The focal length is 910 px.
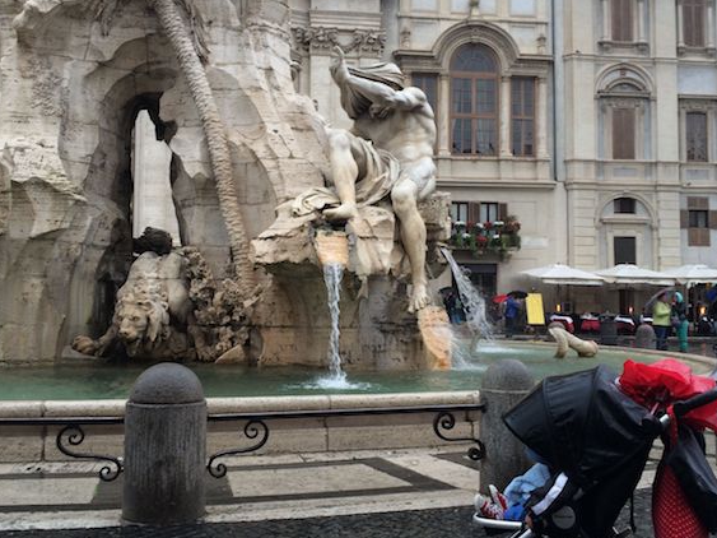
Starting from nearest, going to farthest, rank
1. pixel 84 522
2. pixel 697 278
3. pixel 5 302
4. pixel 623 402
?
pixel 623 402 < pixel 84 522 < pixel 5 302 < pixel 697 278

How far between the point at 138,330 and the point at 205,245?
1.57 meters

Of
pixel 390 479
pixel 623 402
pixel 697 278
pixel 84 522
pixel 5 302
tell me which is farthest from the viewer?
pixel 697 278

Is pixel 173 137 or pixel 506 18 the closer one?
pixel 173 137

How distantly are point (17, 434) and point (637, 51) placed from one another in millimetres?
34902

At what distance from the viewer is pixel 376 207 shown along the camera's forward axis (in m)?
11.3

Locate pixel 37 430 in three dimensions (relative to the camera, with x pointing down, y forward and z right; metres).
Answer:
(1.21, 6.89, -2.41)

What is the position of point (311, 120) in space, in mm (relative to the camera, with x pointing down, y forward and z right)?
(-2022, 12373, -642)

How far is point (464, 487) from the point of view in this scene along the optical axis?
6497 mm

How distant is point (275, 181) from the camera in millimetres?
11679

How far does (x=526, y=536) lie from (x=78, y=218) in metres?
9.31

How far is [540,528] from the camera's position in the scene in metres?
3.83

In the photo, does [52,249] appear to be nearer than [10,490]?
No

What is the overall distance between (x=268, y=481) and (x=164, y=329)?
543cm

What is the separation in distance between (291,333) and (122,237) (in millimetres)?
3312

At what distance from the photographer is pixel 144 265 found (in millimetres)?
11868

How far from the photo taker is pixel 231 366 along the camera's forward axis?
11.5 m

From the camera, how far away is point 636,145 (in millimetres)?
36929

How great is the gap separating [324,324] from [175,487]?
5943mm

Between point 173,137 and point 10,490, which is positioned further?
point 173,137

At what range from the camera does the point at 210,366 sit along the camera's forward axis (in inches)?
453

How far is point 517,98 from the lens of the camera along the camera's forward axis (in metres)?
36.8

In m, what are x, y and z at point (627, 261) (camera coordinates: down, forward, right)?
(-0.28, 36.41, 10.72)
